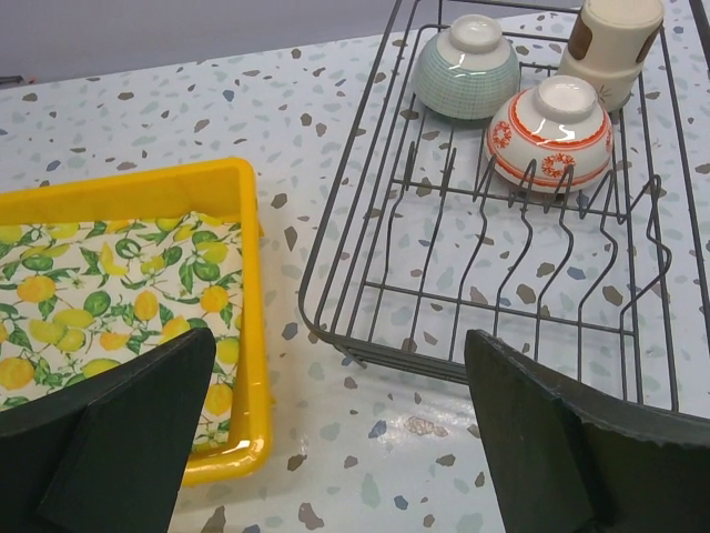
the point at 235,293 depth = 35.5 cm.
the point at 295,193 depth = 42.1 cm.
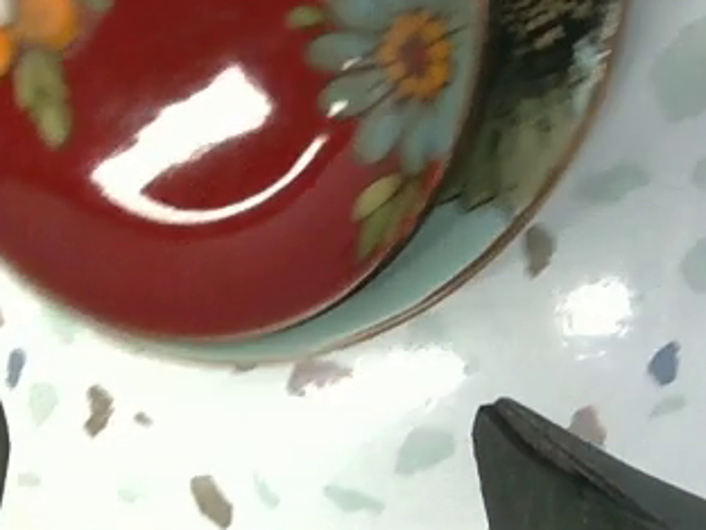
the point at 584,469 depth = 11.1 cm.
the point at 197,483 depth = 28.1 cm.
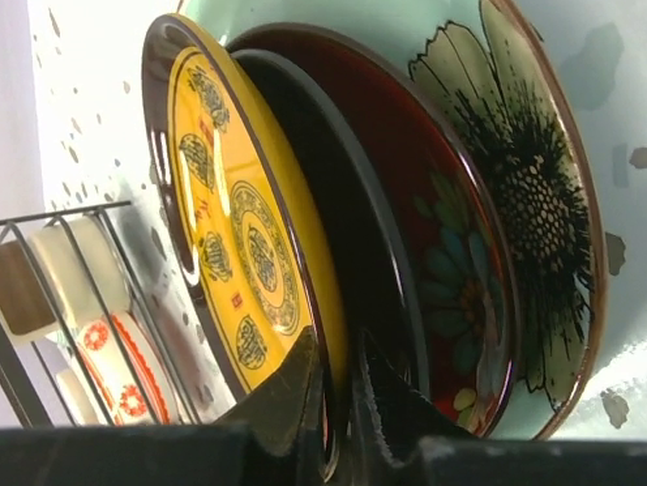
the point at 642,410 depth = 13.5 cm.
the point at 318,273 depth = 10.9 cm.
